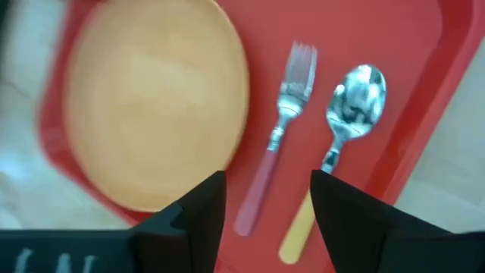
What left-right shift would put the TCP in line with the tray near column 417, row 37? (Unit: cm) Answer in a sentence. It comes to 12.5 cm right.
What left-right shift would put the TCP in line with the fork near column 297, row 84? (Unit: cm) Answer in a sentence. It comes to 3.7 cm right.
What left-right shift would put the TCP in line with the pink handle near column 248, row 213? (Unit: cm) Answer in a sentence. It comes to 0.6 cm left.
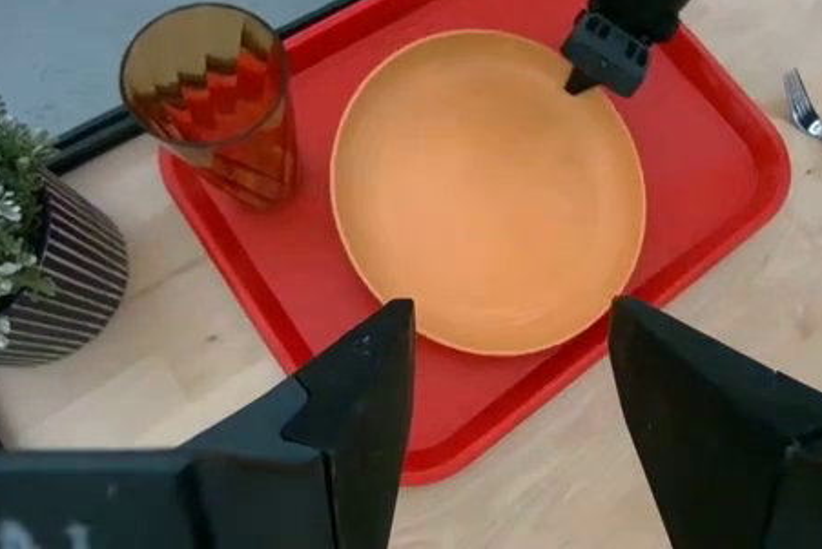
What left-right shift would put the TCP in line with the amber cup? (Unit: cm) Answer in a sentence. It comes to 17.1 cm left.
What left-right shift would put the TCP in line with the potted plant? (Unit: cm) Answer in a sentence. It comes to 23.5 cm left.
